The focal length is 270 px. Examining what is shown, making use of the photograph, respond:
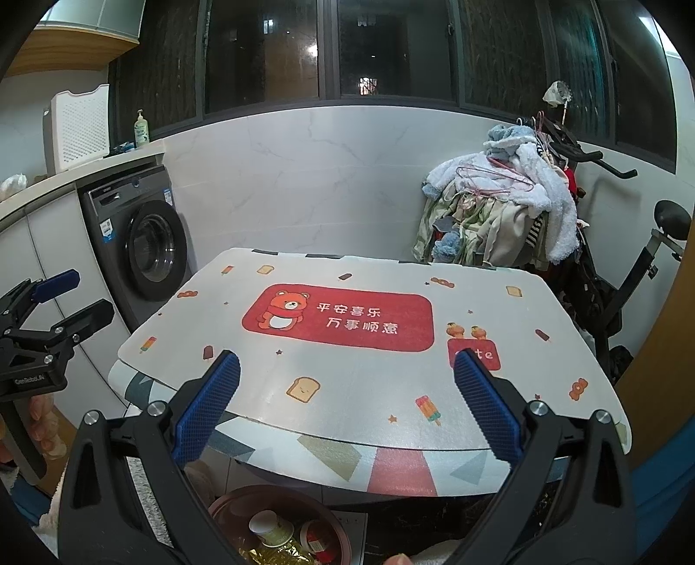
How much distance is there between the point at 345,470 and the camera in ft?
0.88

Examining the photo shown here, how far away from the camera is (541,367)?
0.36 m

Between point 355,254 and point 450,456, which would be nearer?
point 450,456

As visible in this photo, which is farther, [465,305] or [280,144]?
[280,144]

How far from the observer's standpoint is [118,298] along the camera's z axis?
81.5 cm

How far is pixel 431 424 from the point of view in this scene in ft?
1.02

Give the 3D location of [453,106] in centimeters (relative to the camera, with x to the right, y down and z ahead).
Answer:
(58.5, -95.1, 117.1)

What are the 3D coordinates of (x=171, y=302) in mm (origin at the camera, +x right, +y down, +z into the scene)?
(-445, 61, 567)

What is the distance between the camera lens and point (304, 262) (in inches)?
28.99

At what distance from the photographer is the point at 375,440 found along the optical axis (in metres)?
0.30

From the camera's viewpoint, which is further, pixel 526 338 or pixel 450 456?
pixel 526 338

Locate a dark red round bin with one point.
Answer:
[243, 500]

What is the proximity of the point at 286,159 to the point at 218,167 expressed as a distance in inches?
14.30

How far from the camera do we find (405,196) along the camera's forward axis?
51.87 inches

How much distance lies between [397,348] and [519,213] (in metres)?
0.68

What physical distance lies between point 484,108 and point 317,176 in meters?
1.06

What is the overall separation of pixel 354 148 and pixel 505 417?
51.51 inches

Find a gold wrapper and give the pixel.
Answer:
[278,554]

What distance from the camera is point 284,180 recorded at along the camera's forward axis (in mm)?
1244
